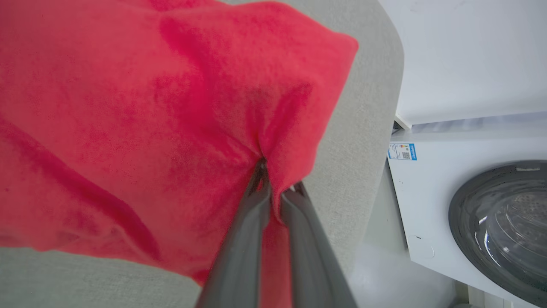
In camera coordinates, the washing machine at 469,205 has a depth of 66.2 cm.
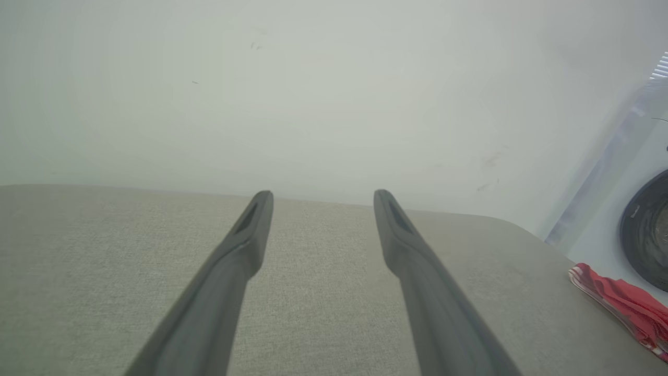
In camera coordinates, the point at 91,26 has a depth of 42.7 cm.
